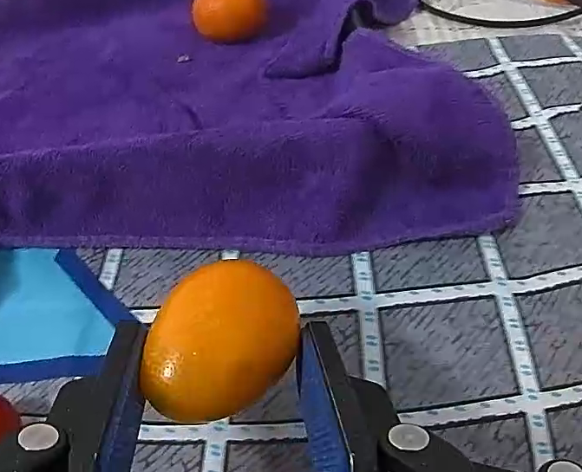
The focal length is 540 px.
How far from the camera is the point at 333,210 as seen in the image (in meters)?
0.166

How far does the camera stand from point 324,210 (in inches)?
6.56

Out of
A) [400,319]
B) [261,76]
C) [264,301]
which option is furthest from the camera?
[261,76]

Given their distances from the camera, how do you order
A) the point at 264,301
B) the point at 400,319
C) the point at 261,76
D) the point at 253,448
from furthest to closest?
1. the point at 261,76
2. the point at 400,319
3. the point at 253,448
4. the point at 264,301

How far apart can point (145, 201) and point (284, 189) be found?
0.153 ft

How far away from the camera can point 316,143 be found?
0.517ft

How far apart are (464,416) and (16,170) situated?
16.1 centimetres

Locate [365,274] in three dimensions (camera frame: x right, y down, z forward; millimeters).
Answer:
(23, 12, 166)

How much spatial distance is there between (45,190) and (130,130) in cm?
6.3

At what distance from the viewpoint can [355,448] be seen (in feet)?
0.252

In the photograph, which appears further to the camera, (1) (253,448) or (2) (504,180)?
(2) (504,180)

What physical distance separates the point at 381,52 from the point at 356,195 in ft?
0.198

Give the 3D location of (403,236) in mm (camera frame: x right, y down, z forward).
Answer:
(37, 0, 171)

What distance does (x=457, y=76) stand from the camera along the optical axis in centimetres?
16.9

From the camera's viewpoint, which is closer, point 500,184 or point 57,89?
point 500,184

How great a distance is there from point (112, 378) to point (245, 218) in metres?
0.090

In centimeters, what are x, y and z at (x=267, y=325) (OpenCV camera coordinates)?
(-0.5, 1.8, 10.8)

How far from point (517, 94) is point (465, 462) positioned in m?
0.188

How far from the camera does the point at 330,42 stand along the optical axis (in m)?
0.220

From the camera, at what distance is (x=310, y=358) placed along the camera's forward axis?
0.351 ft

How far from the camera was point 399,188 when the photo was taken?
0.166 meters

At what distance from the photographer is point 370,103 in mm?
159
